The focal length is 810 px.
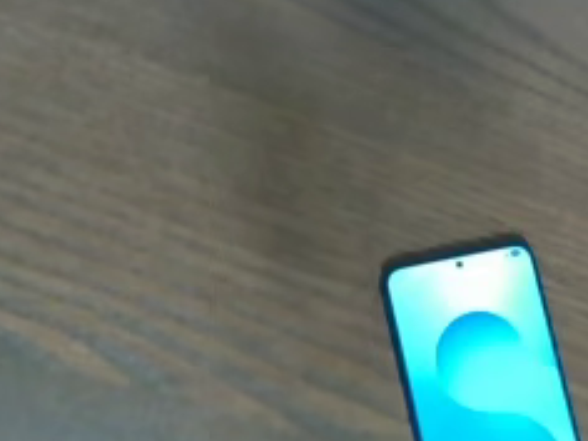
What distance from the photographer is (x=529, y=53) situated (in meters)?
0.408

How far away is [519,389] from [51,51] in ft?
0.850

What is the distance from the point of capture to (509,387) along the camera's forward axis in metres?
0.356

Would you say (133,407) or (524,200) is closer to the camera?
(133,407)

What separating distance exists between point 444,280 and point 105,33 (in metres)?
0.190

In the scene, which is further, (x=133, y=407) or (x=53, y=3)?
(x=53, y=3)

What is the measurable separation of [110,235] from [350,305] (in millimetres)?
109

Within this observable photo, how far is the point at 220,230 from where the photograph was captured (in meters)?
0.366

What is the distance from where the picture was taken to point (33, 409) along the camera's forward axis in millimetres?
339

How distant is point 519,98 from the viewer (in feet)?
1.318

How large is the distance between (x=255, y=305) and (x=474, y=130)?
0.137m

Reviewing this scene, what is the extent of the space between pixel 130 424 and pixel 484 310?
16.2 cm

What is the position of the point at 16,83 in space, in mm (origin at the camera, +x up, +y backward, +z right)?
(59, -370, -120)

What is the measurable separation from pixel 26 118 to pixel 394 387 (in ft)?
0.658

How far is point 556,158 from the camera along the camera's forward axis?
39.7cm

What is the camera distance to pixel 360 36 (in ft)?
1.305

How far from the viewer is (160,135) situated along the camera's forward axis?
0.373 metres

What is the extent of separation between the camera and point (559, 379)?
0.360 meters

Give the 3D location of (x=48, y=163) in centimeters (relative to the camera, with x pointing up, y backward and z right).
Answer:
(2.4, -36.4, -10.5)

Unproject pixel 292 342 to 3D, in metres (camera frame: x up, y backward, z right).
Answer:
(-0.054, -0.359, 0.000)

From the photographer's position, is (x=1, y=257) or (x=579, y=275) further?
(x=579, y=275)
